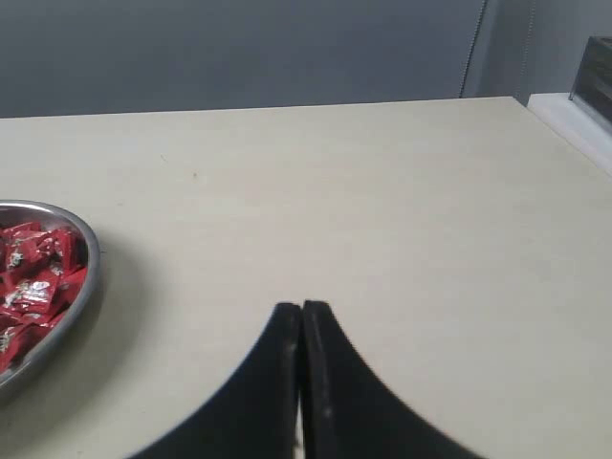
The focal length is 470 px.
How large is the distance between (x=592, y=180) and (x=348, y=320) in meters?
0.331

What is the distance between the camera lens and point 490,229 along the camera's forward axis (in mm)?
436

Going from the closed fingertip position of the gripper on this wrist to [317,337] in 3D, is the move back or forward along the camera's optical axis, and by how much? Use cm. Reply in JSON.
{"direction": "back", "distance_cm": 2.5}

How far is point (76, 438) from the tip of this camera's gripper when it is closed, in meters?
0.230

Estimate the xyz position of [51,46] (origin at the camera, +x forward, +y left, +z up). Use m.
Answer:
(0.739, 0.394, 0.253)

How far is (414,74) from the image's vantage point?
0.893 metres

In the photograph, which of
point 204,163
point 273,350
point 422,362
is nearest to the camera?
point 273,350

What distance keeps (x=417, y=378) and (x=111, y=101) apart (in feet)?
2.295

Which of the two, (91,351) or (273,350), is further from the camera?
(91,351)

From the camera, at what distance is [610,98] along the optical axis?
0.561m

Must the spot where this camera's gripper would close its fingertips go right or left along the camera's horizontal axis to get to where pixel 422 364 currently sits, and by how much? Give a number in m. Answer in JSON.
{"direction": "right", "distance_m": 0.079}

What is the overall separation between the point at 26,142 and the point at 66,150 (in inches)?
2.44

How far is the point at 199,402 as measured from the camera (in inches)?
11.66

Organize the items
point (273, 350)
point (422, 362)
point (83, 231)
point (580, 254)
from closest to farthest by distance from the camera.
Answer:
point (273, 350) < point (422, 362) < point (83, 231) < point (580, 254)

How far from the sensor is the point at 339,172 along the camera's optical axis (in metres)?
0.521

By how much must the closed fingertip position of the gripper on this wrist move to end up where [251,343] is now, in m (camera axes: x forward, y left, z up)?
(0.212, 0.037, -0.063)

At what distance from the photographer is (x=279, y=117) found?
0.639 m

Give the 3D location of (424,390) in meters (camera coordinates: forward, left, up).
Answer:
(0.302, -0.076, -0.115)

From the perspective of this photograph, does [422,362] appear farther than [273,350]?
Yes

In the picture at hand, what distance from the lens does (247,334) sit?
0.339m

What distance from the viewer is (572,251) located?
0.410 metres

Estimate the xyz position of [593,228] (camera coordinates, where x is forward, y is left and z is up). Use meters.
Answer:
(0.436, -0.264, -0.017)

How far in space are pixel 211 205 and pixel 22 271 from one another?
0.170 meters

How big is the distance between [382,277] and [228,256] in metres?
0.133

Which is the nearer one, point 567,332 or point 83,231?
point 567,332

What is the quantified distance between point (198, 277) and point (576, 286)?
30.2 centimetres

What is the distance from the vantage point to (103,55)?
2.495ft
